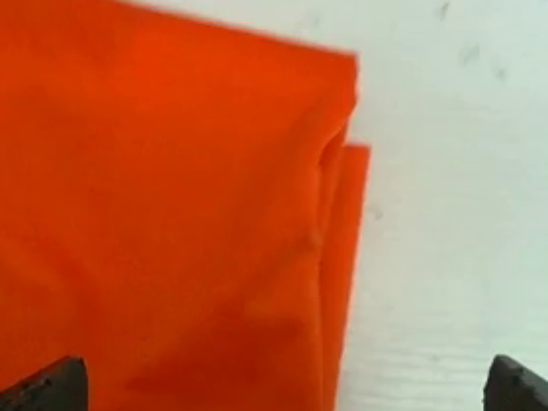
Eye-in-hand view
What is the distance between the camera and the spot at column 14, row 81 (m)? Answer in a sentence. The depth at the spot at column 14, row 81 is 0.241 metres.
For the log: distance between the spot at column 4, row 243 and the spot at column 486, row 40 (m)? Answer in a sentence. The segment joining the spot at column 4, row 243 and the spot at column 486, row 40 has a length of 0.169 metres.
For this image, determine the depth of the spot at column 276, row 116. In m, please. Answer in a sentence. The distance between the camera and the spot at column 276, row 116 comes out to 0.239 metres.
